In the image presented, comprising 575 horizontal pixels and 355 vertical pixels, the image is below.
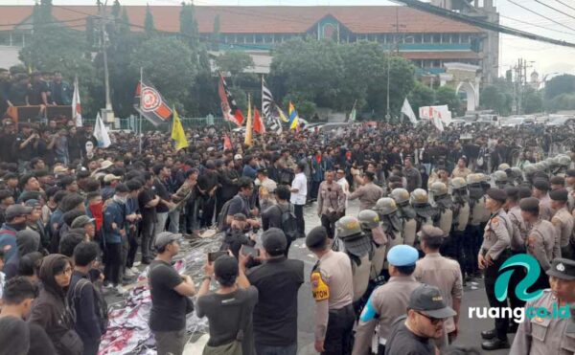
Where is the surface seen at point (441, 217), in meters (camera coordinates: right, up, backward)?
(2.19, -0.57, -8.26)

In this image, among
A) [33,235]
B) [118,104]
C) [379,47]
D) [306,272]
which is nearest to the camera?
[33,235]

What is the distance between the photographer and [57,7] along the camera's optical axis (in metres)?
71.2

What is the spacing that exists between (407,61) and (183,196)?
142 feet

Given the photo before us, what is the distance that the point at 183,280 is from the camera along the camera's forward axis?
5141 mm

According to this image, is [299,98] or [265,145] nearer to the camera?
[265,145]

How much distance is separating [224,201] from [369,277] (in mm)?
6251

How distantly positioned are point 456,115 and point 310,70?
2585 cm

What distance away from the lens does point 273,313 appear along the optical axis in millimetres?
4844

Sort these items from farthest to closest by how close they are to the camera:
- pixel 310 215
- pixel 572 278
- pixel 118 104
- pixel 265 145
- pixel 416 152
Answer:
pixel 118 104
pixel 416 152
pixel 265 145
pixel 310 215
pixel 572 278

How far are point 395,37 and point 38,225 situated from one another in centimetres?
7732

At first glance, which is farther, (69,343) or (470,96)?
(470,96)

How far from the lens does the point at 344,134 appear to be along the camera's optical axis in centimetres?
2888

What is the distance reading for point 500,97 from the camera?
79.6 metres

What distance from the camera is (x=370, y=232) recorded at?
6605 millimetres

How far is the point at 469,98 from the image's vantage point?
246 feet

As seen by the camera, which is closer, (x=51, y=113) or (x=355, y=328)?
(x=355, y=328)

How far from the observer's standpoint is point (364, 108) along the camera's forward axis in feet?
167

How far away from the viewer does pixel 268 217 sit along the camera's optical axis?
7734mm

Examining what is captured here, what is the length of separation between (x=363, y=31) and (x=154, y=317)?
257 feet

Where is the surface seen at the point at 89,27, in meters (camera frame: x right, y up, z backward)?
(-11.71, 8.90, -34.25)

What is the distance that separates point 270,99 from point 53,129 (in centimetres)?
856

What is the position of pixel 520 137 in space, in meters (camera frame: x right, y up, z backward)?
(12.29, 2.12, -30.48)
